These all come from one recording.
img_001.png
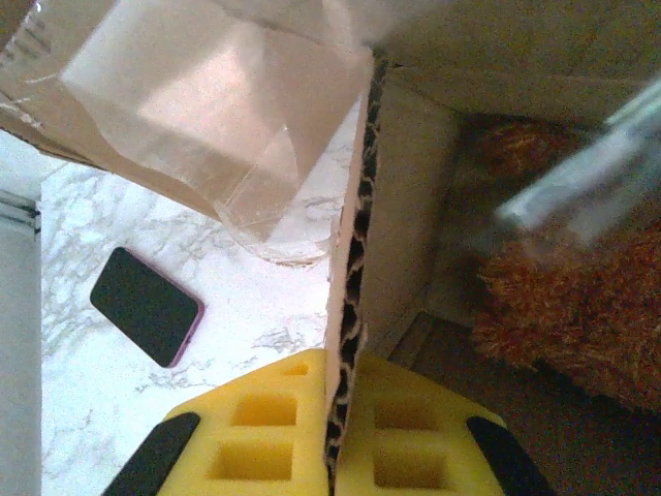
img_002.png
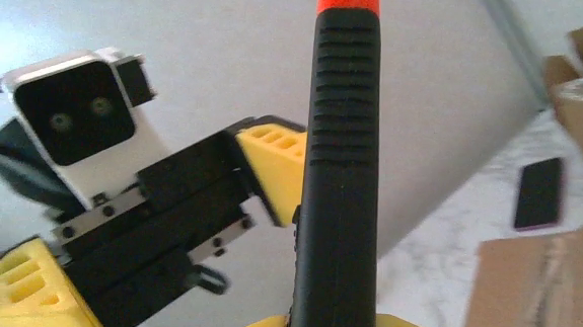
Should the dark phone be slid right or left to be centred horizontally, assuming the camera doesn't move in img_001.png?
right
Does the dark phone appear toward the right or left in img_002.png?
right
